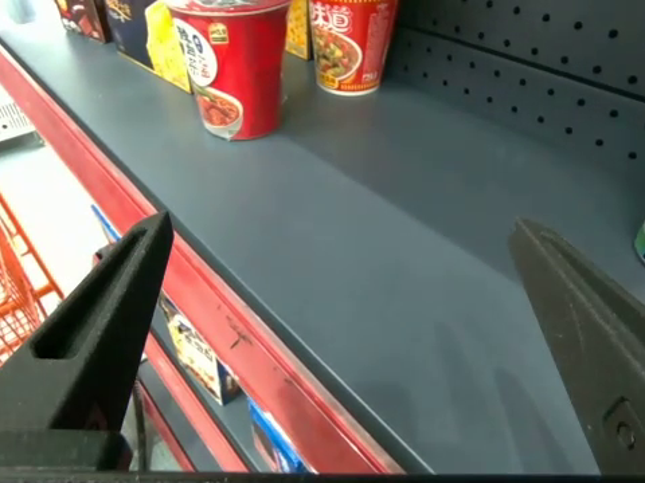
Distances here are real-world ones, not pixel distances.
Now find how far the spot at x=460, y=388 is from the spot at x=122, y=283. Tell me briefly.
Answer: It's about 6.6 in.
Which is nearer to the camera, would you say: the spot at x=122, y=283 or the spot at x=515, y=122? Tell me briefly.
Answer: the spot at x=122, y=283
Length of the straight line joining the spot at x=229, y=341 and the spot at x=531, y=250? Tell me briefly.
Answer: Looks like 7.4 in.
